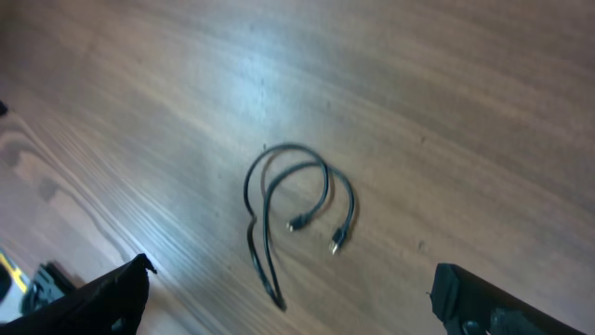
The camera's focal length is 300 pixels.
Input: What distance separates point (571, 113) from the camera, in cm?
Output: 32cm
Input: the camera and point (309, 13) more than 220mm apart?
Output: yes
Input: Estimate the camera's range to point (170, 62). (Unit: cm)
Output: 49cm
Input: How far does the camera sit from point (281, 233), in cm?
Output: 41cm
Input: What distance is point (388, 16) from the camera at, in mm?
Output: 391mm
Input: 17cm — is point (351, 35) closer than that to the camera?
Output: no
